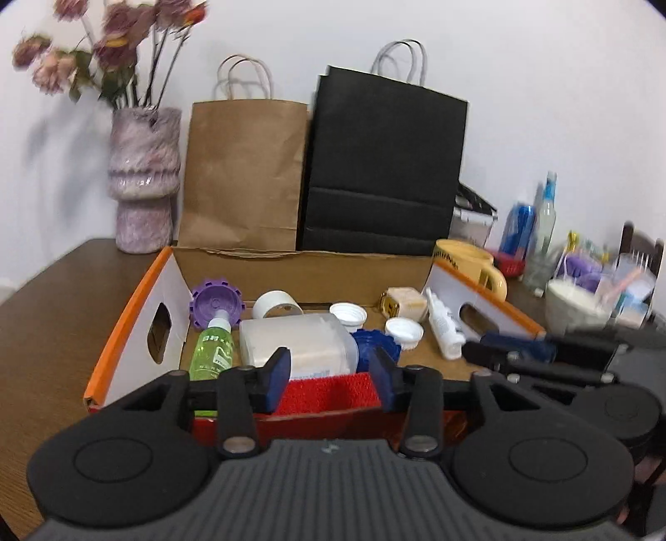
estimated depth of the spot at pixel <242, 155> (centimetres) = 46
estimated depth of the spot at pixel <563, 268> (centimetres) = 52
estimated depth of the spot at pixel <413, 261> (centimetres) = 39
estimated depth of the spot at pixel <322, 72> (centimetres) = 48
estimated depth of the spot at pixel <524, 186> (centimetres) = 64
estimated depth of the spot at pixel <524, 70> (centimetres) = 52
